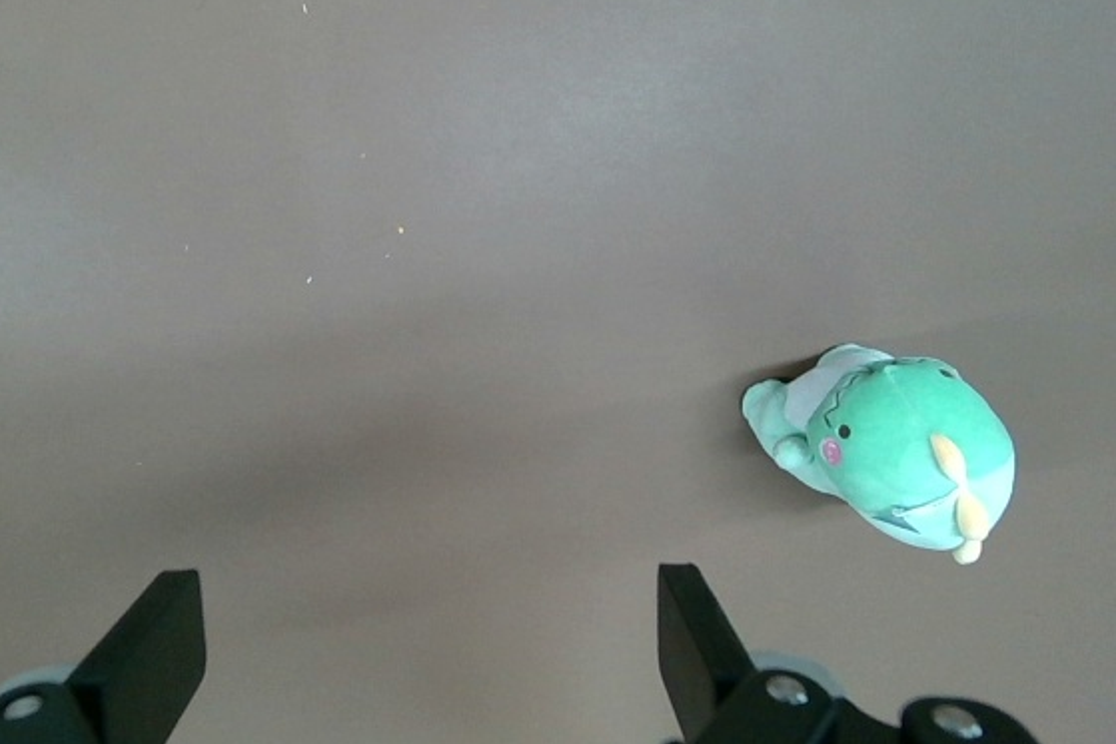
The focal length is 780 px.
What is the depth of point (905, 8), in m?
0.560
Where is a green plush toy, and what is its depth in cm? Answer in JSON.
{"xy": [891, 435], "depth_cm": 42.8}
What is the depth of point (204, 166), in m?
0.587
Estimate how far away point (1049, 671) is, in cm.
62.8
